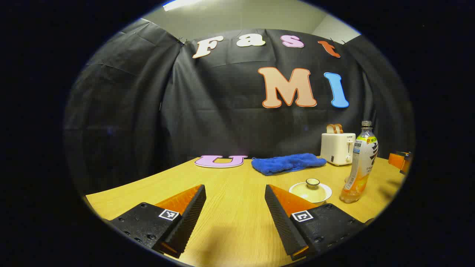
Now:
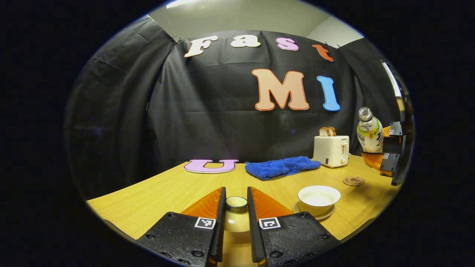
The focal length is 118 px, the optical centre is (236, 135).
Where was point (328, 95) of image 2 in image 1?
[336, 92]
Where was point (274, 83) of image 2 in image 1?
[280, 81]
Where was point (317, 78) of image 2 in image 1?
[324, 74]
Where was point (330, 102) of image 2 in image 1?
[338, 98]
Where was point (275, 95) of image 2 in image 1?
[282, 93]
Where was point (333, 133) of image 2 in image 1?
[340, 130]
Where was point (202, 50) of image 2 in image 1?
[209, 50]
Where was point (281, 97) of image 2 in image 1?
[287, 95]
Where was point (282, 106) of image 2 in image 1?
[289, 103]
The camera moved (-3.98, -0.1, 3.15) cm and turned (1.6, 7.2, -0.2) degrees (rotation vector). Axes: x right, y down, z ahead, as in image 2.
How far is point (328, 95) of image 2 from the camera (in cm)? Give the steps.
Same point in image 1: (336, 92)
Lens distortion: too large to triangulate
Depth ≈ 64.6 cm
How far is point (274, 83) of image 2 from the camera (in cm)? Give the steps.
Same point in image 1: (280, 81)
Lens distortion: too large to triangulate
Depth ≈ 67.2 cm
